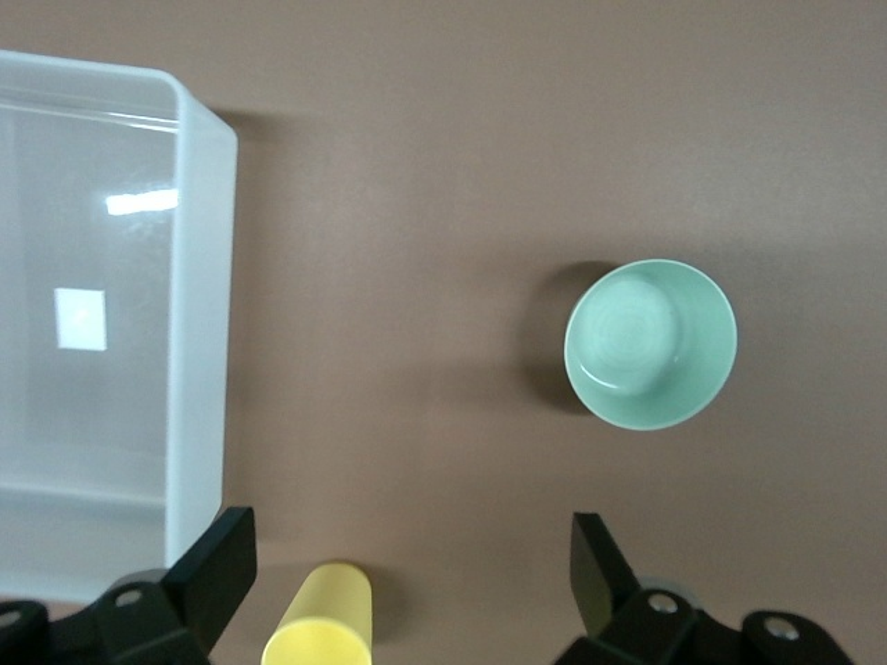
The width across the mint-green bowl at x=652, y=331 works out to 12 cm.
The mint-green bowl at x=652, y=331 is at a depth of 41 cm.
